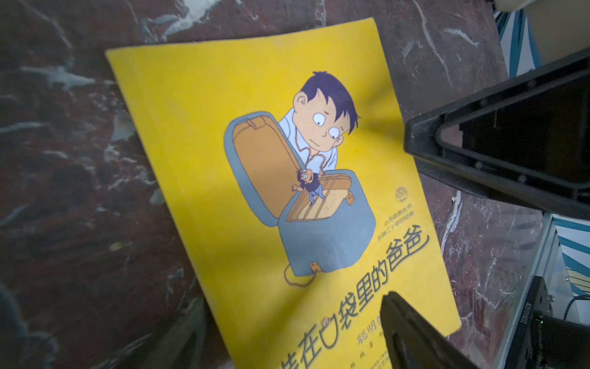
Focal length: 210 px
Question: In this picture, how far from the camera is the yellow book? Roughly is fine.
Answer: 12 centimeters

